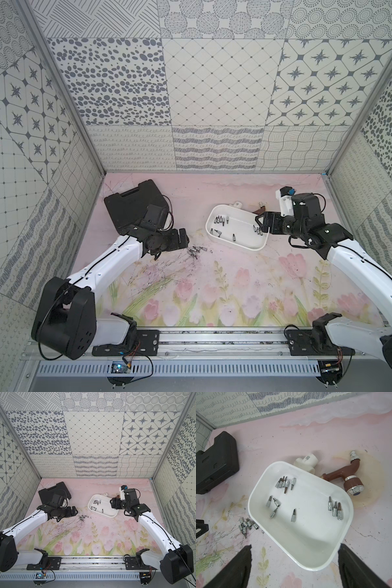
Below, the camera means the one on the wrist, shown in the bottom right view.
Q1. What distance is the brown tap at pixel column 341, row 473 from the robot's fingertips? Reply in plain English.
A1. Around 22.9 cm, I'd say.

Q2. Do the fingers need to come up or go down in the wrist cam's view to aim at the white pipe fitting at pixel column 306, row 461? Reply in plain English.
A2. It's up.

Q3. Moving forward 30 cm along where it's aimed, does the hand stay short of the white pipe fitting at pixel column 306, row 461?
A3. no

